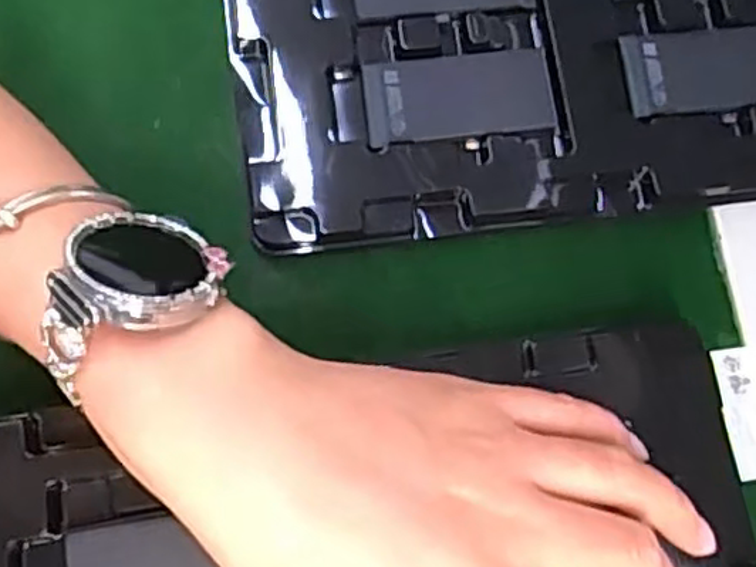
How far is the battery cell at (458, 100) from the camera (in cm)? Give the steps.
Endpoints: (365, 107), (550, 87)
Actual size ≈ 7.6 cm
Apparent size = √((550 − 365)² + (107 − 87)²) = 186 px
Focal length ≈ 860 px
Distance = focal length × actual size / apparent size = 860 × 7.6 / 186 = 35.1 cm
